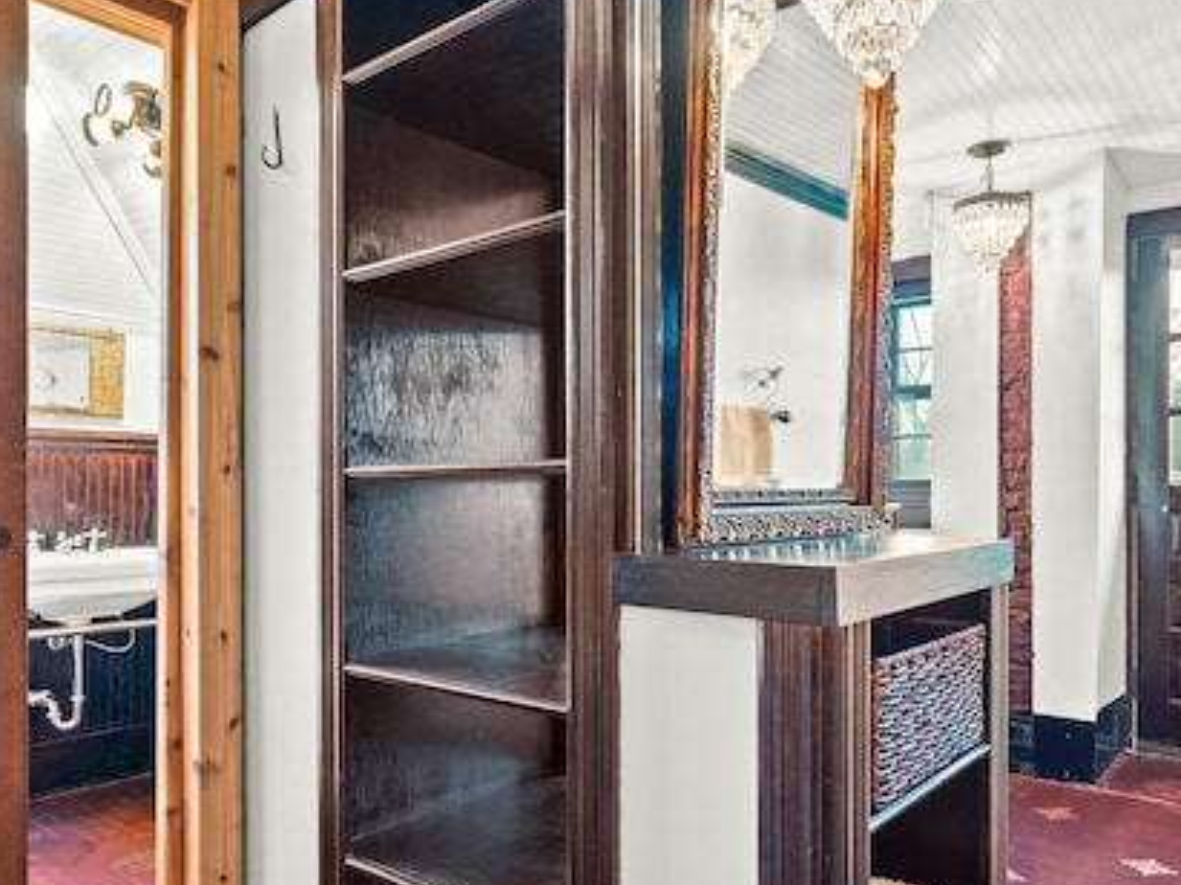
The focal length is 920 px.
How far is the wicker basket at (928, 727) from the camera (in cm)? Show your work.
Opposite edges: (892, 619), (891, 807)
Actual span ≈ 29.1 cm
Apparent span = √((892 − 891)² + (807 − 619)²) = 188 px
Depth = focal length × actual span ÷ apparent span = 920 × 29.1 ÷ 188 = 142.4 cm
